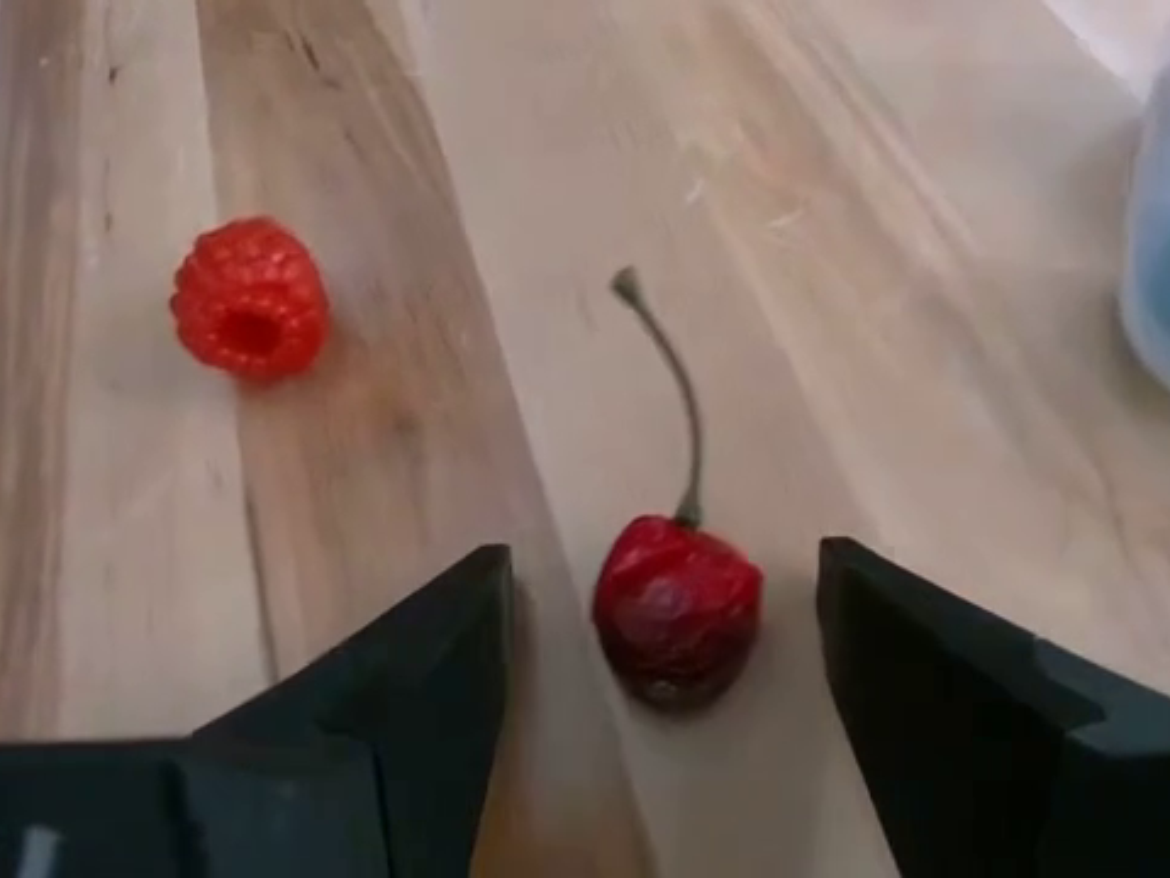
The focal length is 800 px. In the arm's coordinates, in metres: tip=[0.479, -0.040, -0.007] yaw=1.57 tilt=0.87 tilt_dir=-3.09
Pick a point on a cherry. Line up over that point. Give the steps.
Cherry: pixel (673, 606)
Going straight down, the gripper lands at: (674, 576)
Offset right in the picture ≈ -0.001 m
Offset up in the picture ≈ -0.008 m
Picture right, in the arm's axes = (cos(yaw), sin(yaw)) = (cos(1.57), sin(1.57)) = (0.001, 1.000)
Picture up, in the arm's axes = (-sin(yaw), cos(yaw)) = (-1.000, 0.001)
Move = offset right · picture right + offset up · picture up = -0.001 · (0.001, 1.000) + (-0.008) · (-1.000, 0.001) = (0.008, -0.001) m
New position = tip + move = (0.479, -0.040) + (0.008, -0.001) = (0.487, -0.041) m
Distance to move = √(0.008² + (-0.001)²) = 0.008 m
Already lined up (within 0.02 m)? 0.008 < 0.02, so yes
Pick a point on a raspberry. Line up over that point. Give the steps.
Raspberry: pixel (252, 298)
Going straight down, the gripper lands at: (674, 576)
Offset right in the picture ≈ -0.061 m
Offset up in the picture ≈ 0.038 m
Picture right, in the arm's axes = (cos(yaw), sin(yaw)) = (cos(1.57), sin(1.57)) = (0.001, 1.000)
Picture up, in the arm's axes = (-sin(yaw), cos(yaw)) = (-1.000, 0.001)
Move = offset right · picture right + offset up · picture up = -0.061 · (0.001, 1.000) + 0.038 · (-1.000, 0.001) = (-0.038, -0.061) m
New position = tip + move = (0.479, -0.040) + (-0.038, -0.061) = (0.441, -0.101) m
Distance to move = √((-0.038)² + (-0.061)²) = 0.072 m
Already lined up (within 0.02 m)? 0.072 ≥ 0.02, so no
